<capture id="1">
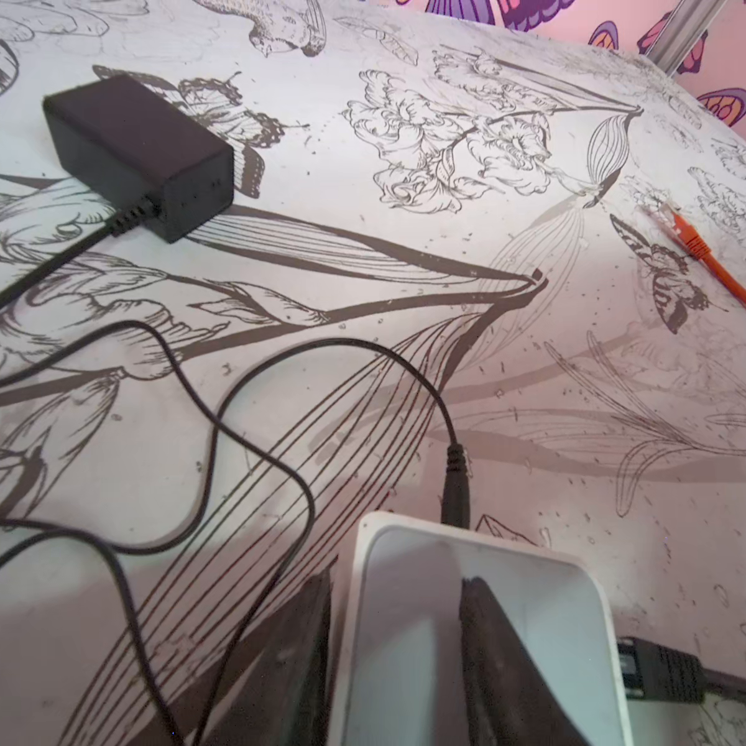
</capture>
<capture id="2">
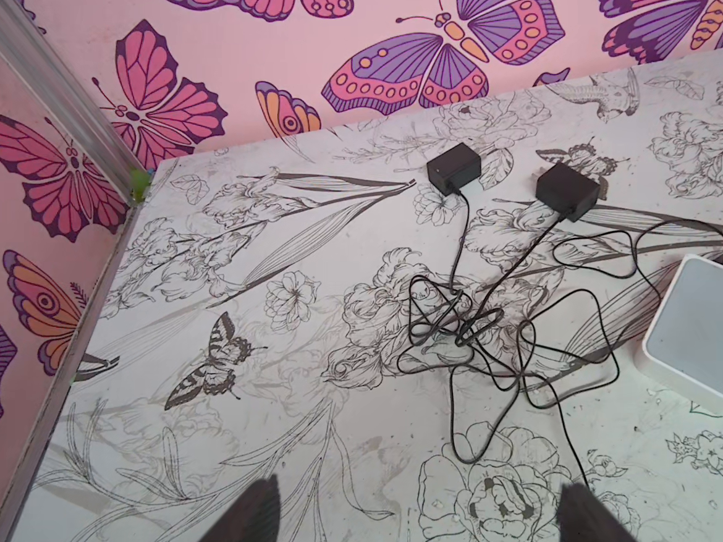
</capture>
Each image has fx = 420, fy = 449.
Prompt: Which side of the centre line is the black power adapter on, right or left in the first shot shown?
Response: left

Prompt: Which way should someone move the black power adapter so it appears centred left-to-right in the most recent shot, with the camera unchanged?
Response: left

